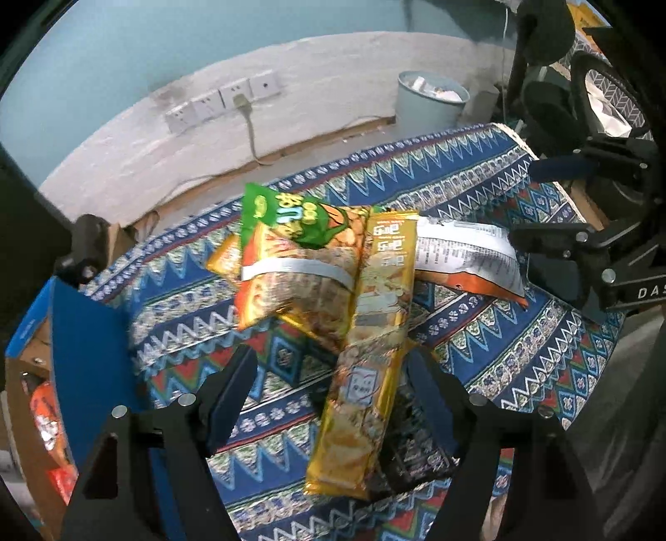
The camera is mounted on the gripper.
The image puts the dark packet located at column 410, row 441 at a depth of 5.5 inches.
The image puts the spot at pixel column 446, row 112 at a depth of 22.2 inches.
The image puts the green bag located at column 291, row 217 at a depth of 7.4 inches.
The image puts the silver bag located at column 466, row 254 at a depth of 7.6 inches.
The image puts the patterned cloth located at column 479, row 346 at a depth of 8.2 inches.
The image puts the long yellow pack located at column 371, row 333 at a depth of 6.2 inches.
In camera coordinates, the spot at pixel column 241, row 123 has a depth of 24.6 inches.
